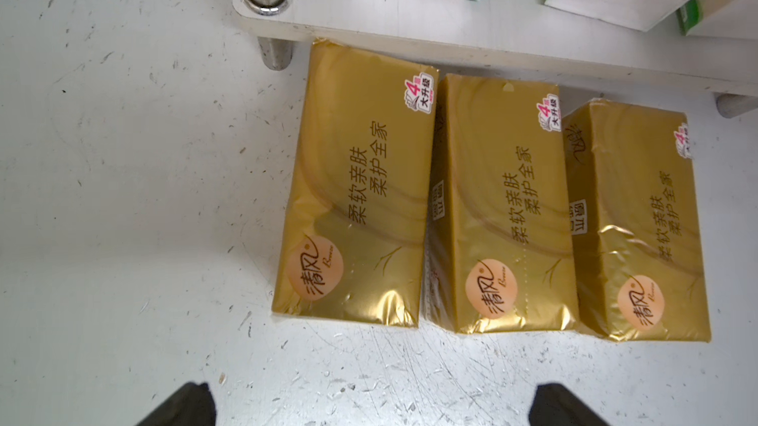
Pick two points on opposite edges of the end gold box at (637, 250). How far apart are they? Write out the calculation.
True size ≈ 14.9 cm
Edge pixels: (623, 104), (647, 339)
Size in pixels = √((647 - 623)² + (339 - 104)²) = 236 px
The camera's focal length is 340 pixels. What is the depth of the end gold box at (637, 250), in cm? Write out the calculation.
Distance = focal length × true size / size in pixels = 340 × 14.9 / 236 = 21.5 cm
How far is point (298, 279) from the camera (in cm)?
17.9
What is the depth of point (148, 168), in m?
0.242
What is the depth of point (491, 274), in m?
0.199
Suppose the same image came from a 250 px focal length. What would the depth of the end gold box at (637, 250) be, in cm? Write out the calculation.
Distance = focal length × true size / size in pixels = 250 × 14.9 / 236 = 15.8 cm
